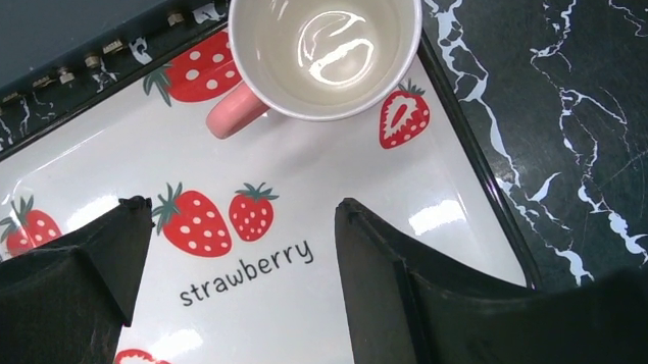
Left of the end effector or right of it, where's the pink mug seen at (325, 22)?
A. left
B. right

B

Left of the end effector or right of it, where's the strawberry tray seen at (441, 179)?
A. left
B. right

B

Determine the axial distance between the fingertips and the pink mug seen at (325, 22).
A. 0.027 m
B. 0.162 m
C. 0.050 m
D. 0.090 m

B

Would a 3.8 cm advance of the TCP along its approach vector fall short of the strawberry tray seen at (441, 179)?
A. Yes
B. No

A

